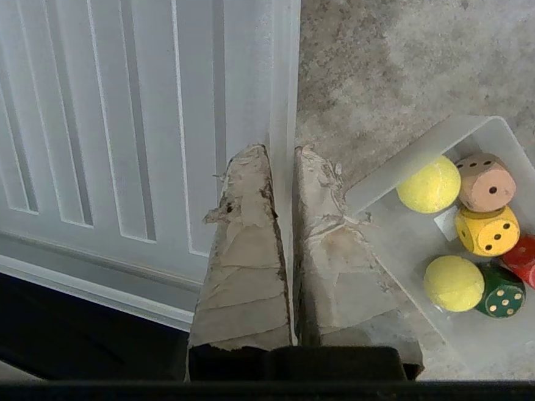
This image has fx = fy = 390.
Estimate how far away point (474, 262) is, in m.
0.485
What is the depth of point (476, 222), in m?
0.416
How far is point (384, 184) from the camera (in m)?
0.401
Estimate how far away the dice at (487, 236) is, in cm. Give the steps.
Actual size: about 4.9 cm
Endpoints: (487, 213), (487, 257)
Size in the image = 257 - 213 = 44 px
Depth = focal length * actual size / size in the image = 390 * 4.9 / 44 = 43.4 cm
